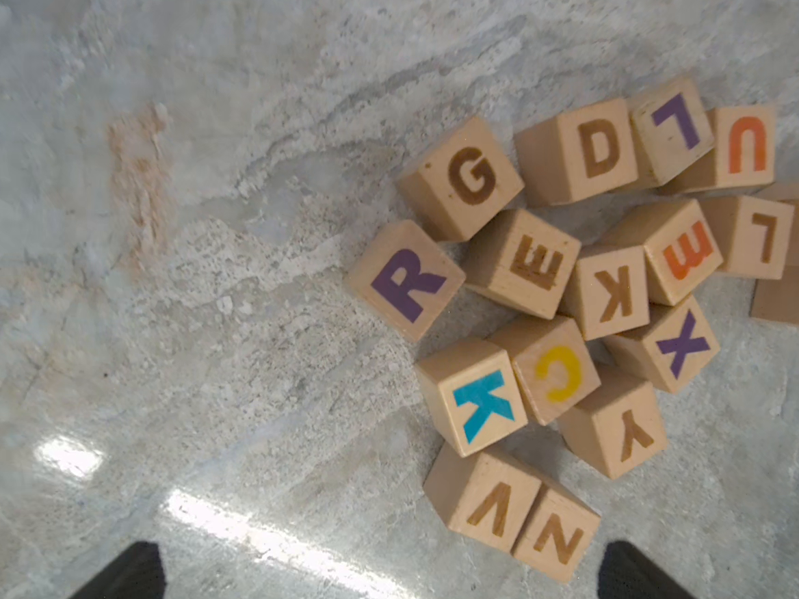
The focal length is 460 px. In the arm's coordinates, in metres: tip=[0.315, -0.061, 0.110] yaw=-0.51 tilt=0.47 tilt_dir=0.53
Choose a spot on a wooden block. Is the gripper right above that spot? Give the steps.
Wooden block: at (518, 264)
Spot straight below the gripper: (326, 417)
Error right in the picture ≈ 0.067 m
Error up in the picture ≈ 0.057 m
Picture right, in the arm's axes = (cos(yaw), sin(yaw)) = (cos(-0.51), sin(-0.51)) = (0.873, -0.488)
Picture up, in the arm's axes = (-sin(yaw), cos(yaw)) = (0.488, 0.873)
Move = error right × picture right + error up × picture up = 0.067 × (0.873, -0.488) + 0.057 × (0.488, 0.873) = (0.086, 0.017) m
New position = tip + move = (0.315, -0.061) + (0.086, 0.017) = (0.401, -0.044) m
Length of the move = √(0.086² + 0.017²) = 0.088 m
Lined up (within 0.02 m)? 0.088 ≥ 0.02, so no
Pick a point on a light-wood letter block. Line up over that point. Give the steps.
Light-wood letter block: at (464, 181)
Spot straight below the gripper: (326, 417)
Error right in the picture ≈ 0.045 m
Error up in the picture ≈ 0.084 m
Picture right, in the arm's axes = (cos(yaw), sin(yaw)) = (cos(-0.51), sin(-0.51)) = (0.873, -0.488)
Picture up, in the arm's axes = (-sin(yaw), cos(yaw)) = (0.488, 0.873)
Move = error right × picture right + error up × picture up = 0.045 × (0.873, -0.488) + 0.084 × (0.488, 0.873) = (0.080, 0.051) m
New position = tip + move = (0.315, -0.061) + (0.080, 0.051) = (0.395, -0.010) m
Length of the move = √(0.080² + 0.051²) = 0.095 m
Lined up before the move (within 0.02 m)? 0.095 ≥ 0.02, so no
